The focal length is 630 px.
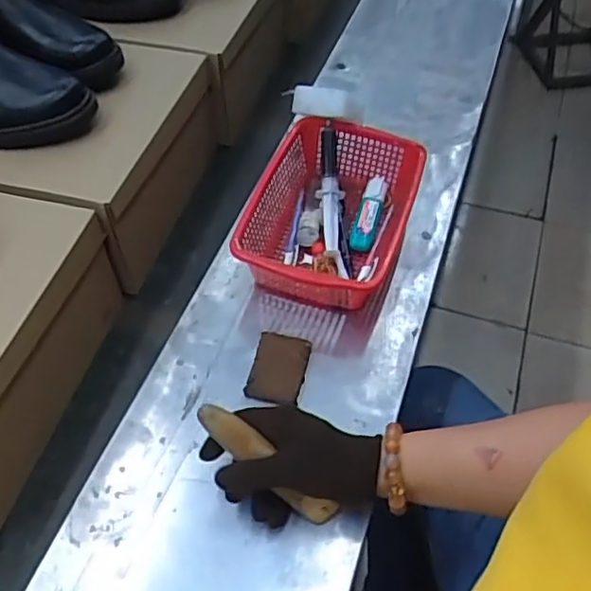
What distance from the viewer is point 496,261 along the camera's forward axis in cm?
165.4

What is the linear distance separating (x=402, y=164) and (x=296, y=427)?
0.35 metres

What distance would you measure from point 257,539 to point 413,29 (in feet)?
2.52

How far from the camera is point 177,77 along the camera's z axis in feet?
2.31

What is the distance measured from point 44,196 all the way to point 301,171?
0.28 meters

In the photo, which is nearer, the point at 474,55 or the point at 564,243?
the point at 474,55

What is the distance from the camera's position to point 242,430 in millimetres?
471

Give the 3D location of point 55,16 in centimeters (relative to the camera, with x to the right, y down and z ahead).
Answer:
(-25.7, -29.8, 67.0)

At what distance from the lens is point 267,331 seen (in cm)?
60.7

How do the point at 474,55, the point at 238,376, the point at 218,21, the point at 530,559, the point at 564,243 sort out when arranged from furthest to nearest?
the point at 564,243
the point at 474,55
the point at 218,21
the point at 238,376
the point at 530,559

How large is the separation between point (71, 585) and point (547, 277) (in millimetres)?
1459

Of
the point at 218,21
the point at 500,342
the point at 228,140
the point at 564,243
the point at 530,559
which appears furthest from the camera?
the point at 564,243

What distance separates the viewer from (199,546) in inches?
19.21

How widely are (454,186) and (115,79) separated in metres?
0.41

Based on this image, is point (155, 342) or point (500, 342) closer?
point (155, 342)

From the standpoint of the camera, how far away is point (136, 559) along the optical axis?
47.8 cm

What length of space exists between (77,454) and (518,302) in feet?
4.22

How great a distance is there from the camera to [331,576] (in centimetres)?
47.4

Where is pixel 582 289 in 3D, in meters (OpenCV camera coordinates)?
(0.745, -0.016, 1.626)

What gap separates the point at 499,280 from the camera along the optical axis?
1.63 meters

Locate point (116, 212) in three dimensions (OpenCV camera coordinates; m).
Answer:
(-0.166, -0.077, 0.582)

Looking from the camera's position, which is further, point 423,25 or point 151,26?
point 423,25

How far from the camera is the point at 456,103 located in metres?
0.84
